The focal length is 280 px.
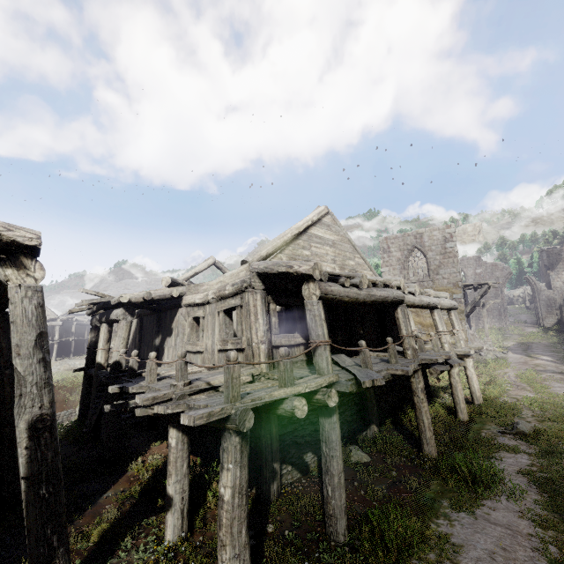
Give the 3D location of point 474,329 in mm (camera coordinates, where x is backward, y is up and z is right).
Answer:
(-37031, -6191, 25285)

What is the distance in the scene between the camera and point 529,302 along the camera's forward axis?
61.8 m

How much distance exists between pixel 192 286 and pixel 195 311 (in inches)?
41.9

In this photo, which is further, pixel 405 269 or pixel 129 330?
pixel 405 269

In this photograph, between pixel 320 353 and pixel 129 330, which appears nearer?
pixel 320 353

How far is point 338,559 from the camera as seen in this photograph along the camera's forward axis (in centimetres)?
488

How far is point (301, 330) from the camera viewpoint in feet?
29.9

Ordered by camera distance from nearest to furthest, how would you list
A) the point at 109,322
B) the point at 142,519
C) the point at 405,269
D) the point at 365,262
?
the point at 142,519
the point at 109,322
the point at 365,262
the point at 405,269

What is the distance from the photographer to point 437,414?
1231 cm

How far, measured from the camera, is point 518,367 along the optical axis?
63.2 ft

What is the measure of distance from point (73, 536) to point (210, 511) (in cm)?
256

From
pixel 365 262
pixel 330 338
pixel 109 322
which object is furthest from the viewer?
pixel 365 262

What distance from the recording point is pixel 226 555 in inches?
150

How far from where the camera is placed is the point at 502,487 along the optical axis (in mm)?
6188

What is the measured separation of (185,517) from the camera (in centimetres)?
550

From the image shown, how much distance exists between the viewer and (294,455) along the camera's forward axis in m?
7.70

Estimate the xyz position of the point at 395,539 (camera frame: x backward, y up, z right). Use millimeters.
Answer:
(-4957, -4531, 1991)

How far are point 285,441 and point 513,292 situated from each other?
93.6 meters

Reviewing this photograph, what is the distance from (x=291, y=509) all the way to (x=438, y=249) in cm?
2292

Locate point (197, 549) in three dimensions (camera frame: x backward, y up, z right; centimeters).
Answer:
(-520, -493, -155)

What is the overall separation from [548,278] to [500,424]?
39815 millimetres

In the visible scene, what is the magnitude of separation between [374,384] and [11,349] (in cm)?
919
